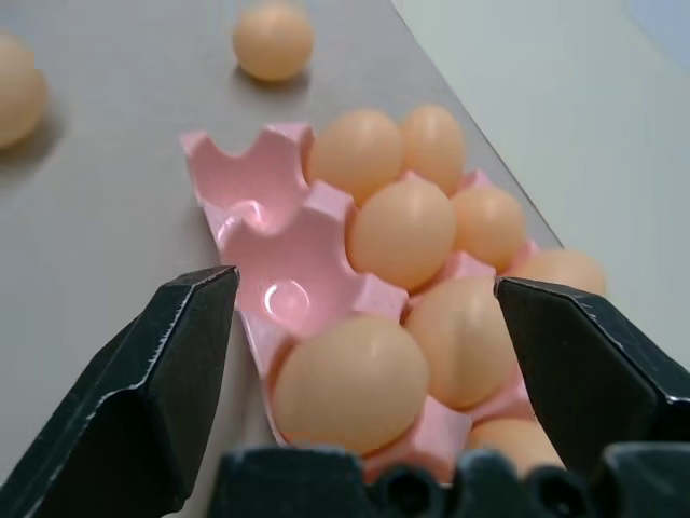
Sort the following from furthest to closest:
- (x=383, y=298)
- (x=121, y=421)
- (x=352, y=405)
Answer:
(x=383, y=298), (x=352, y=405), (x=121, y=421)

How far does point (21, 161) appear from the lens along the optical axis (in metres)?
0.172

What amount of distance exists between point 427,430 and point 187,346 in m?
0.085

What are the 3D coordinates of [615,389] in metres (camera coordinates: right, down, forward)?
(0.041, 0.020, 0.064)

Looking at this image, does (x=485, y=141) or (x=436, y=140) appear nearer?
(x=436, y=140)

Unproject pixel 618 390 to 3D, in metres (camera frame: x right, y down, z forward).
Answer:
(0.041, 0.020, 0.063)

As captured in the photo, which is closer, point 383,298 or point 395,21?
point 383,298

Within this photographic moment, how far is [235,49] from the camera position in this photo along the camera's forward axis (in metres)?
0.224

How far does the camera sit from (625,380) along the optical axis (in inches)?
2.42

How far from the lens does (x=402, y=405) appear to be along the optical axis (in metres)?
0.119

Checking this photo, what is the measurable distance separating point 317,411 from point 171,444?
58mm

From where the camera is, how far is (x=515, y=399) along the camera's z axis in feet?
0.460

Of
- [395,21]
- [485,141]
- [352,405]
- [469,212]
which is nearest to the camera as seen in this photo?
[352,405]

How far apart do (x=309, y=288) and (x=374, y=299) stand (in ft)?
0.088

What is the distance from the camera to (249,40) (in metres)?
0.219

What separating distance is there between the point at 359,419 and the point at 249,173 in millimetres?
118

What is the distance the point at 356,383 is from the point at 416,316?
0.038 m

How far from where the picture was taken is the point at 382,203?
0.163 metres

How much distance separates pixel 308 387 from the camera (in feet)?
0.382

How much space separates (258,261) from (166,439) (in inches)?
4.19

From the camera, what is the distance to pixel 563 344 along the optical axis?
0.249 feet

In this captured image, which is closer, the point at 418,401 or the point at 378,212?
the point at 418,401

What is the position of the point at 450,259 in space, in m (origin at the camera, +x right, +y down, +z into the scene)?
(0.044, 0.000, 0.169)
